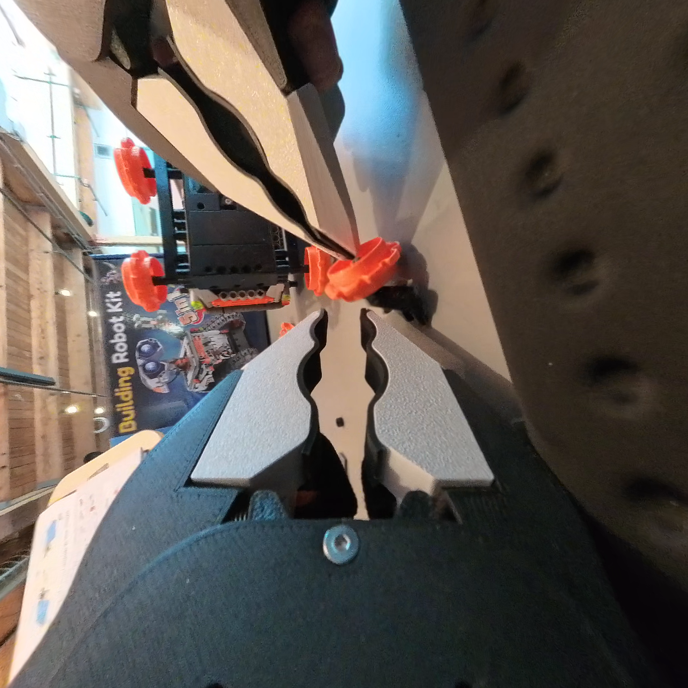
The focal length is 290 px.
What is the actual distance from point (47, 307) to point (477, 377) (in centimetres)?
624.3

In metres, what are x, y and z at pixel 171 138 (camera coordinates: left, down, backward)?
(0.071, -0.085, -0.119)

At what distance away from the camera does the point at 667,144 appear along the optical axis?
0.045 m

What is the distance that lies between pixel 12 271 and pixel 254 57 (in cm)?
597.5

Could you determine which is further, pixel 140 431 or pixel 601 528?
pixel 140 431

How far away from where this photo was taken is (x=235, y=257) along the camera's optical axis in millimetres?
197

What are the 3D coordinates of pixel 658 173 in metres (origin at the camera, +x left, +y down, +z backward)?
(-0.050, -0.027, -0.046)

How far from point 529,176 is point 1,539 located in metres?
4.657

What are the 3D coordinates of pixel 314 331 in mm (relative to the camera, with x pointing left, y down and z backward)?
(12, -5, -116)

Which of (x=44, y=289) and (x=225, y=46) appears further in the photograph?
(x=44, y=289)

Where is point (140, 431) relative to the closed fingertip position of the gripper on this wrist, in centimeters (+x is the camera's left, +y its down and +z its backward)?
(25.4, 12.5, -20.9)

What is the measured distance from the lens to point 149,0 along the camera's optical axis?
0.313ft

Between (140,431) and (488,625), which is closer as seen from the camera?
(488,625)

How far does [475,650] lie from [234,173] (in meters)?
0.151

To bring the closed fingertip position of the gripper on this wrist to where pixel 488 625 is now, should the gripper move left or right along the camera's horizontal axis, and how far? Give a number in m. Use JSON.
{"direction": "right", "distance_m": 0.020}

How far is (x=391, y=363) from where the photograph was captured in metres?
0.097

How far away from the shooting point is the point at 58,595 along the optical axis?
1.056 feet

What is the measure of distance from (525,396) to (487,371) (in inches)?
1.18

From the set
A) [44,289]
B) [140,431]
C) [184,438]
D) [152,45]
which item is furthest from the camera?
[44,289]

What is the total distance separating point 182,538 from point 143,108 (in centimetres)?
15.0

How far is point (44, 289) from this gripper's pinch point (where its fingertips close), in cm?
627.2

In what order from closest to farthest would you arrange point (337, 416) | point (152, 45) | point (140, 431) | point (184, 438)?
point (184, 438) → point (152, 45) → point (337, 416) → point (140, 431)

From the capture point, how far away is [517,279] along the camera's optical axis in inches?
2.77

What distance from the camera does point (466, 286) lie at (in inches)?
4.20

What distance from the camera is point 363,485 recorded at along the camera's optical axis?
0.674 ft

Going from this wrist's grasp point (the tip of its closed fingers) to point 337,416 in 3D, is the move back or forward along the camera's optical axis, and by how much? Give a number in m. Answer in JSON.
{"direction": "forward", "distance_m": 0.090}

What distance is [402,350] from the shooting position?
0.340ft
